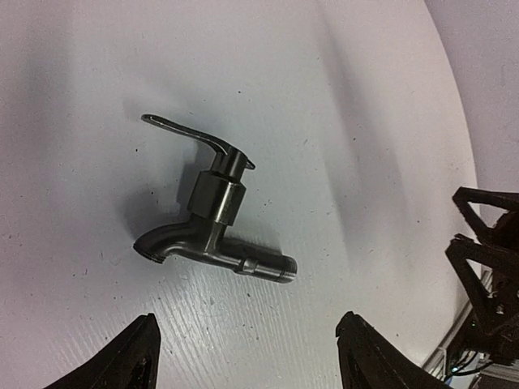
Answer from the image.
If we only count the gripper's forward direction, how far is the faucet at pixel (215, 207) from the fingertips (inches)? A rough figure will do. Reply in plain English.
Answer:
The faucet at pixel (215, 207): 3 inches.
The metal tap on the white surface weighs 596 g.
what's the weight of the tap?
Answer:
The tap weighs 596 g.
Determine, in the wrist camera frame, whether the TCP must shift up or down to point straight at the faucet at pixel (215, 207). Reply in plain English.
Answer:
Go up.
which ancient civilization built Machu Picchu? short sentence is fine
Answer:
Machu Picchu was built by the Inca.
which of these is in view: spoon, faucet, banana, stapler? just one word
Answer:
Faucet
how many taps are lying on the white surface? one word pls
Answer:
One
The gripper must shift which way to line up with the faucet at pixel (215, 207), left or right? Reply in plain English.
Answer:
Left.
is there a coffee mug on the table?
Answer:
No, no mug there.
